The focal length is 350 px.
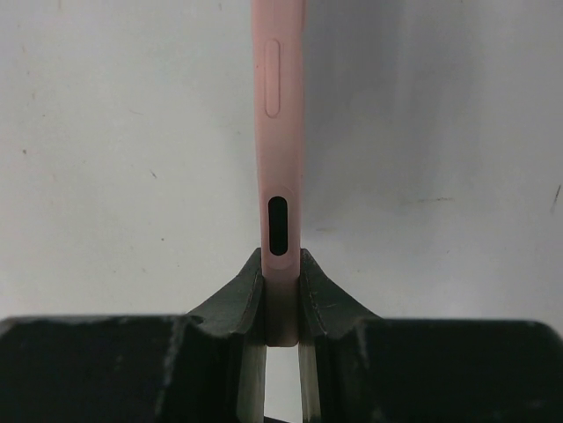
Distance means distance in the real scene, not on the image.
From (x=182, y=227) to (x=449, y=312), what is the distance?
0.570 ft

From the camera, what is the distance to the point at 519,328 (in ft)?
0.108

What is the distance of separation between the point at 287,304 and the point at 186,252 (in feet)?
0.518

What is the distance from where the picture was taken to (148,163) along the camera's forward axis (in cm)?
23.1

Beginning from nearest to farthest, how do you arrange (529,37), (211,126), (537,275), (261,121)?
(261,121), (529,37), (537,275), (211,126)

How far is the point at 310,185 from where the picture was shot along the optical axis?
0.185m

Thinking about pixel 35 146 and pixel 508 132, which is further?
pixel 35 146

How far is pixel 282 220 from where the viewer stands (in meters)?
0.097

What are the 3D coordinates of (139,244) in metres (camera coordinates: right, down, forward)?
(-0.114, 0.024, 0.268)

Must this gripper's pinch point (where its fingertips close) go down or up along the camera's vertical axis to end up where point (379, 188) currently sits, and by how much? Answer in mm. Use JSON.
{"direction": "up", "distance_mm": 30}

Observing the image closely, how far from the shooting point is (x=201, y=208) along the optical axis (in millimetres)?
225

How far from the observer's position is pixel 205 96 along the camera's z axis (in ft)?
0.631

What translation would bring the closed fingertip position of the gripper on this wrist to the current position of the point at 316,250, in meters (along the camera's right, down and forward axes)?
(0.019, 0.004, 0.049)

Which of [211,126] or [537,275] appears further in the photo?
[211,126]

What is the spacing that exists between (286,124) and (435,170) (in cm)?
9.5

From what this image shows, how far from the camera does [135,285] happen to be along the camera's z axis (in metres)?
0.291

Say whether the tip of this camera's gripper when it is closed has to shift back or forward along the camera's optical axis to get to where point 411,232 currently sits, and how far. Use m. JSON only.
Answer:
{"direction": "forward", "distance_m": 0.020}

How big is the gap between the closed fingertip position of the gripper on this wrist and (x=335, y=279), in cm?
6.2

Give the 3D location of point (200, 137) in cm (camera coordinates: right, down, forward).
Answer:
(-5.1, -4.5, 20.5)

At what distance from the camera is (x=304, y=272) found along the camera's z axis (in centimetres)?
10.9

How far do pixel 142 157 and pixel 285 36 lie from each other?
7.02 inches

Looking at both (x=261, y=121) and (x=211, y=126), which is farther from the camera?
(x=211, y=126)

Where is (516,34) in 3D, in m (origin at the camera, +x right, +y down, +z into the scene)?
(0.085, -0.066, 0.125)

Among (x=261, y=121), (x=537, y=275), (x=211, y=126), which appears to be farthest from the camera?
(x=211, y=126)

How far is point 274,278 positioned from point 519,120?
115mm

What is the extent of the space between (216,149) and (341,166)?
0.076m

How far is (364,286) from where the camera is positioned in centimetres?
19.3
